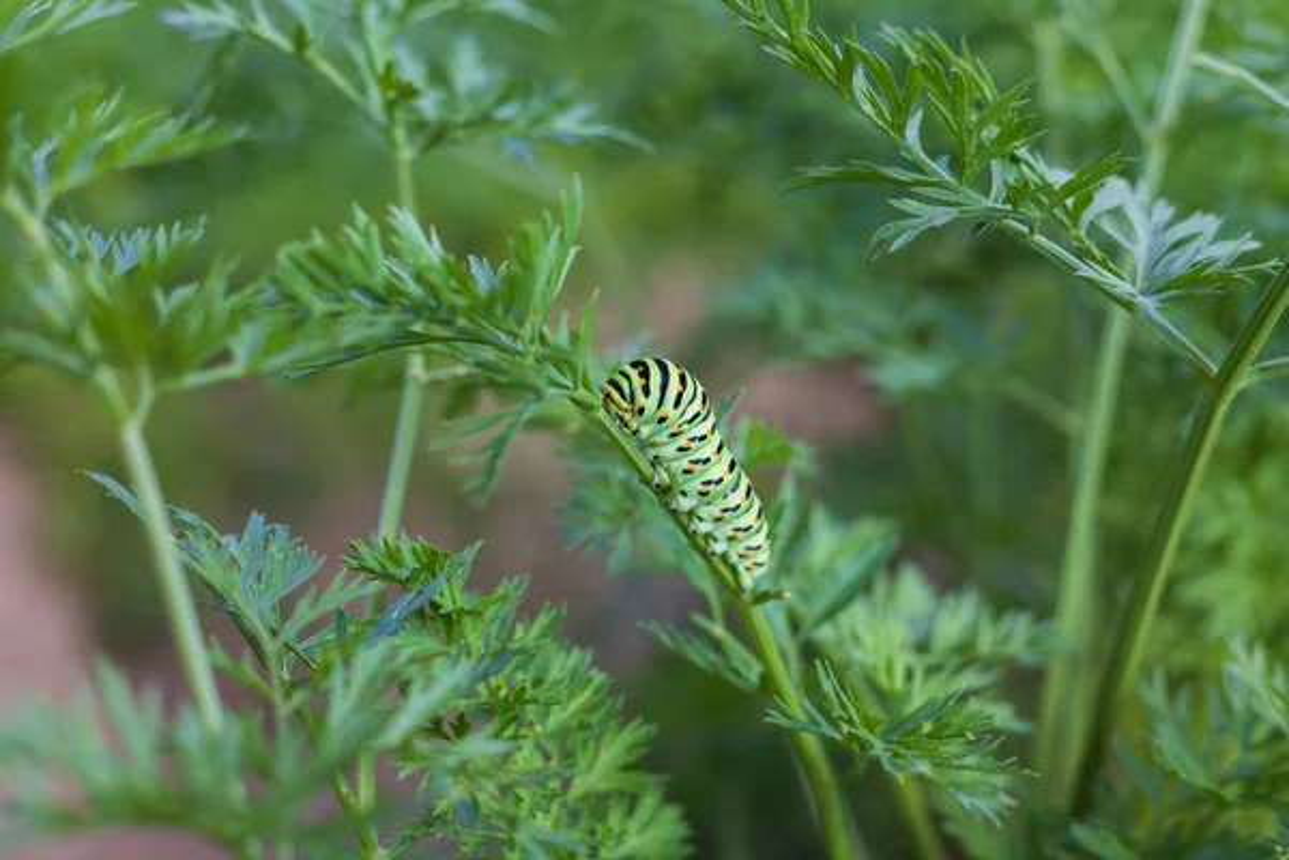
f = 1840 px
Checking: how far is the caterpillar body segment from my camera right now? A rough figure will do.
about 0.26 m

